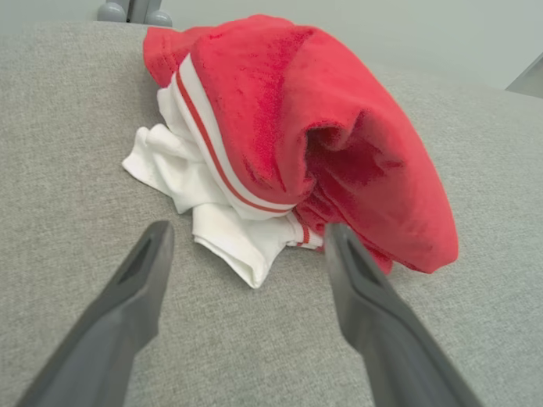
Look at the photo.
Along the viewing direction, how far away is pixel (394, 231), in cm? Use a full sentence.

Looking through the camera, pixel (394, 231) is about 17.7 centimeters away.

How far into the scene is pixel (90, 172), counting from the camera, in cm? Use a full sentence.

The estimated depth of pixel (90, 172) from the camera is 19.4 centimeters.

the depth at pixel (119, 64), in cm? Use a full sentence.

Pixel (119, 64) sits 25.4 centimeters from the camera.

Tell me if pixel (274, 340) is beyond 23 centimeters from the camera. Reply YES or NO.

NO

